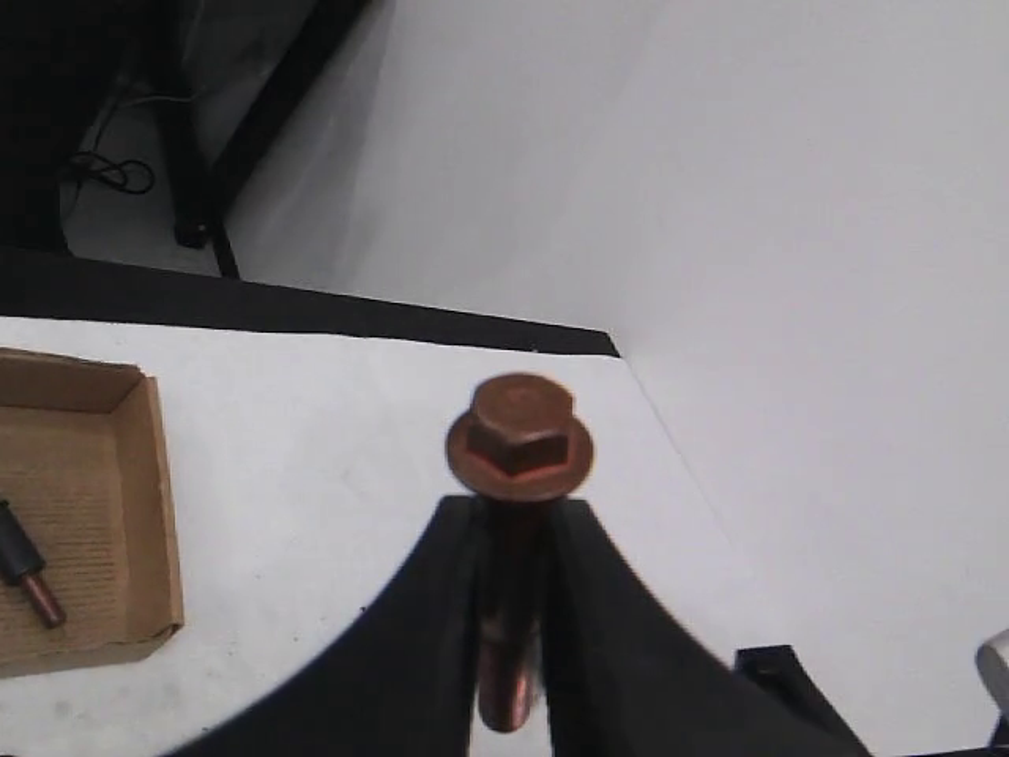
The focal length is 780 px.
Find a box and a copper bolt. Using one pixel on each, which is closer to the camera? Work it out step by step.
Box: at (85, 488), depth ≈ 42.4 cm
Copper bolt: at (521, 448), depth ≈ 9.6 cm
Depths: 9.6 < 42.4
Answer: copper bolt
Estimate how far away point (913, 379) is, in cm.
69.1
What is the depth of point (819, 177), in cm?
74.7
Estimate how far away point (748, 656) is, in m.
0.256
